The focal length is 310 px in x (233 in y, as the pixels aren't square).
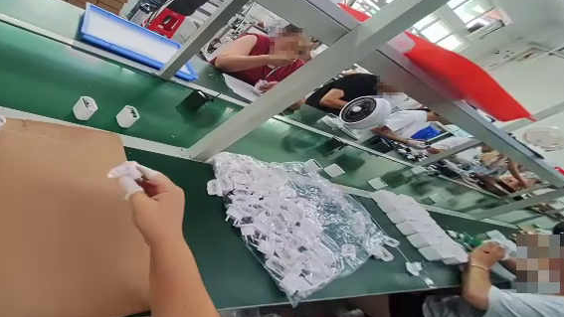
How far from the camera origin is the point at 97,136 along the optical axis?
1.719ft

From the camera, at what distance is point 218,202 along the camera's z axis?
2.190ft

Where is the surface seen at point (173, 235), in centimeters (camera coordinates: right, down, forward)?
(-12.3, 12.3, 36.5)

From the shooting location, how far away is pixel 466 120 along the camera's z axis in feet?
3.721

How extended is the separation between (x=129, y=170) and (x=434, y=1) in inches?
20.80

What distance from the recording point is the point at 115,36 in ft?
2.778

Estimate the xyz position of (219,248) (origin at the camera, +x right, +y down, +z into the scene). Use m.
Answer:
(-0.115, 0.221, 0.611)

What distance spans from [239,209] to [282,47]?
4.078ft

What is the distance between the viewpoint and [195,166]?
0.729 m

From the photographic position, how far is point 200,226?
618 mm

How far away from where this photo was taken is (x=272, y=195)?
2.608 feet

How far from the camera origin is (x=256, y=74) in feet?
5.163

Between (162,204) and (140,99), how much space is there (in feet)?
2.028

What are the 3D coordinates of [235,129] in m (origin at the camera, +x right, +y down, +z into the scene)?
(-0.091, -0.076, 0.659)

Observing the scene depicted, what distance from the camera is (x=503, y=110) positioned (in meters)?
0.852
